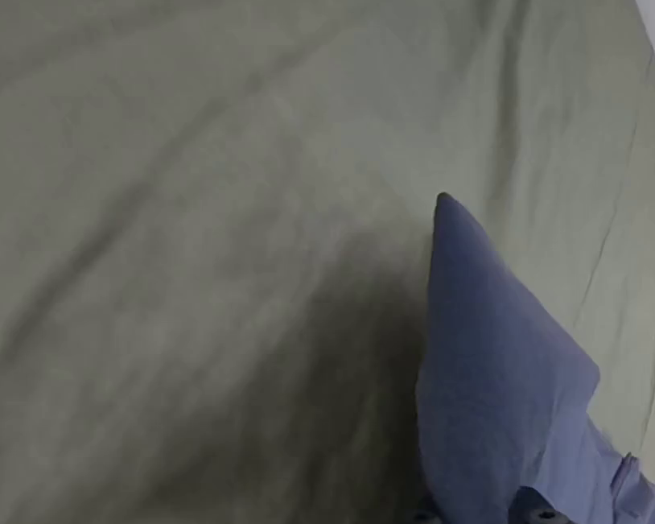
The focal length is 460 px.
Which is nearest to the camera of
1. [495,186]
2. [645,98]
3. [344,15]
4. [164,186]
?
[164,186]

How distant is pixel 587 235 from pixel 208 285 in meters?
0.300

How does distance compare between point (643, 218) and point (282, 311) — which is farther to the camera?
point (643, 218)

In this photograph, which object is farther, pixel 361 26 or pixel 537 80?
pixel 537 80

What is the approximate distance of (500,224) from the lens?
22.9 centimetres

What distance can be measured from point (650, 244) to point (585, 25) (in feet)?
0.940

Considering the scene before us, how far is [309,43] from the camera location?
15.8 cm

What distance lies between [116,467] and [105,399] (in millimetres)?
16

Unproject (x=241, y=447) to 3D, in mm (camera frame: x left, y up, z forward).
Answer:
(27, -51, 125)

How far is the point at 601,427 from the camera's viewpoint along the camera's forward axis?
296 mm

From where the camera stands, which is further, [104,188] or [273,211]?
[273,211]

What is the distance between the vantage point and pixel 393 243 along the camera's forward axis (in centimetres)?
17.5

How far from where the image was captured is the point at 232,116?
136mm

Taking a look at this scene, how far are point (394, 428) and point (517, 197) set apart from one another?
15.5 cm

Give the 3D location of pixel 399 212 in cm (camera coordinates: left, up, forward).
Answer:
(-2.8, 2.0, 17.9)

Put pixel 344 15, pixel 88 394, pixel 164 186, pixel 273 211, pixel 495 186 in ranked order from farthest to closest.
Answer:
pixel 495 186
pixel 344 15
pixel 273 211
pixel 164 186
pixel 88 394

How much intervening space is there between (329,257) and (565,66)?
1.015ft

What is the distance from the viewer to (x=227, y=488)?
12.0cm

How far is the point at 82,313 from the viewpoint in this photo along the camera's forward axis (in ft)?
0.339

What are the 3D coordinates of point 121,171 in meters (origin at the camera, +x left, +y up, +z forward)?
(0.055, 0.023, 0.113)

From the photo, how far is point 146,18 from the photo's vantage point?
4.67 inches

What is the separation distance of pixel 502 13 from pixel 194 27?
22.3cm

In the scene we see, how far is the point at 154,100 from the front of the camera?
0.394 feet
